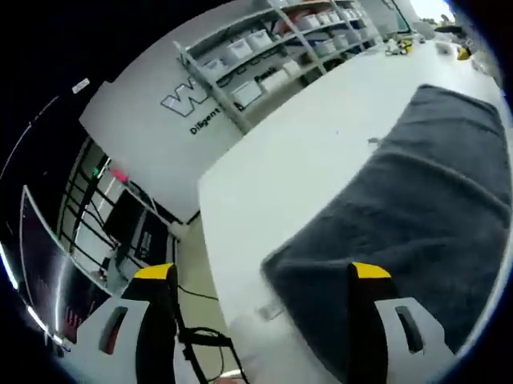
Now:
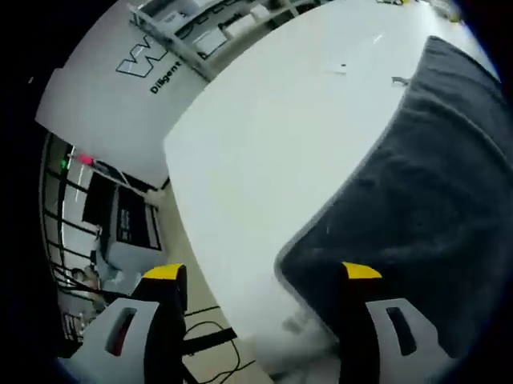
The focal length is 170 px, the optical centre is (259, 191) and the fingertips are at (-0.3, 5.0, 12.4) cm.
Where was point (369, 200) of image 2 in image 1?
[326, 229]
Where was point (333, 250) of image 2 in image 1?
[300, 260]
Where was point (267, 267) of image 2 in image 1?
[254, 266]
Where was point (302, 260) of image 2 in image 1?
[279, 265]
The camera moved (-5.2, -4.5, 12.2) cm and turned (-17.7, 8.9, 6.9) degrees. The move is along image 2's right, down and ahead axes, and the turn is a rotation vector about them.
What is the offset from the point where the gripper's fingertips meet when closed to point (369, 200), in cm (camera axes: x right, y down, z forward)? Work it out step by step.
Match in image 1: (326, 229)
Lens distortion: too large to triangulate
Depth by eye ~ 15.6 cm
Right of the camera ~ 11.9 cm
Down from the camera ~ 1.0 cm
Offset = (right, down, depth) - fingertips = (11.9, 1.0, 15.6) - (-0.3, 5.0, 12.4) = (12.2, -4.0, 3.2) cm
Between the fingers? no
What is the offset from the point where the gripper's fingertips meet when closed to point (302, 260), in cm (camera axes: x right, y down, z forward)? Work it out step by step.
Match in image 1: (279, 265)
Lens distortion: small
Without the rotation = (279, 265) rotated by (17.7, -8.9, -6.9) degrees = (257, 207)
Shift in y = 207 - 260 = -53 px
Pixels from centre = 207 - 191 = 16 px
Depth = (focal length * move down - pixels from centre * move ahead) / shift = (170 * (-4.5) - 16 * 12.2) / (-53) = (-765 - 195.2) / (-53) = -960.2 / (-53) = 18.1 cm
Right of the camera ~ 5.0 cm
Down from the camera ~ 8.0 cm
Offset = (right, down, depth) - fingertips = (5.0, 8.0, 18.1) - (-0.3, 5.0, 12.4) = (5.3, 3.0, 5.7) cm
Between the fingers? no
